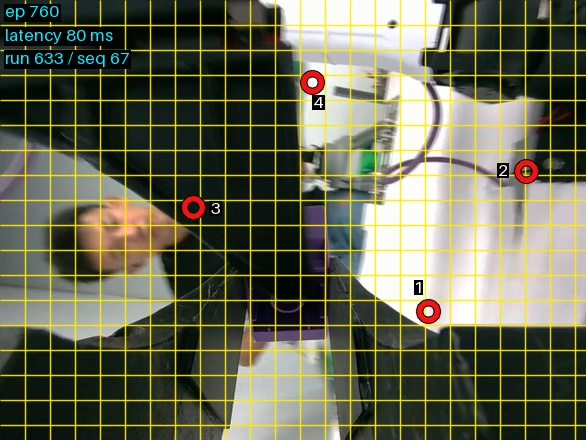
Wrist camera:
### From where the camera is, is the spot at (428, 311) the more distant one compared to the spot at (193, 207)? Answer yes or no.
yes

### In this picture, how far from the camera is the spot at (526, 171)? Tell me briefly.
Looking through the camera, the spot at (526, 171) is about 38.3 cm away.

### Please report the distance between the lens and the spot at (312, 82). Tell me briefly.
Seen from the camera, the spot at (312, 82) lies at a depth of 217.1 cm.

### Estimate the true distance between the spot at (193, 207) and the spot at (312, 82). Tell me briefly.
The spot at (193, 207) and the spot at (312, 82) sit about 221.9 cm from each other.

